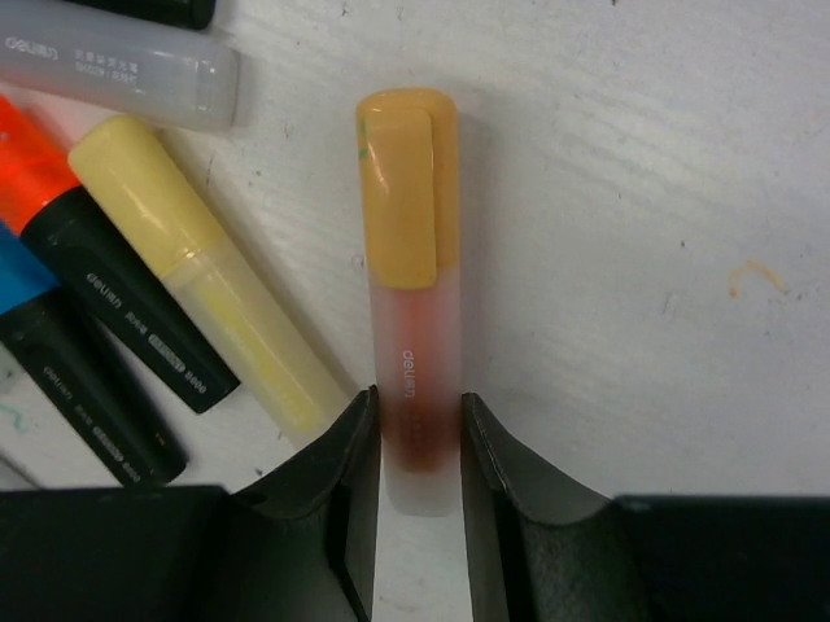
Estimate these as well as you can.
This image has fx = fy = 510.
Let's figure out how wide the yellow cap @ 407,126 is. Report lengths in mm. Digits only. 21
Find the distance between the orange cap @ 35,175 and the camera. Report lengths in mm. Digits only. 139
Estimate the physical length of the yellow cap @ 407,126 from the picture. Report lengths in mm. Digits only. 44
